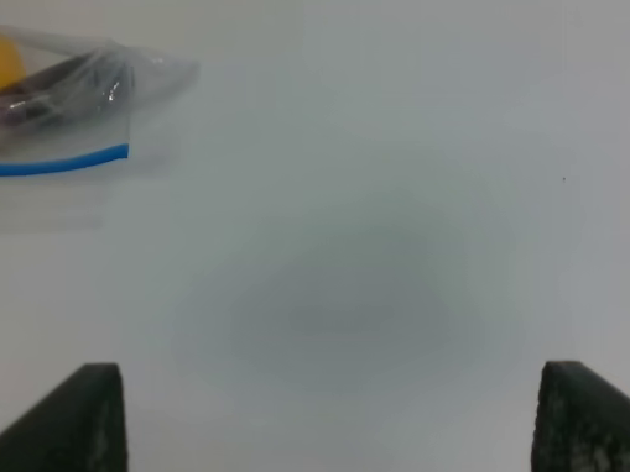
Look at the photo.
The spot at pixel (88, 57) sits 537 mm from the camera.
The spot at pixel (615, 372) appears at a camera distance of 397 mm.
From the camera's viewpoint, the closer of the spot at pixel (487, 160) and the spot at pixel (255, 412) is the spot at pixel (255, 412).
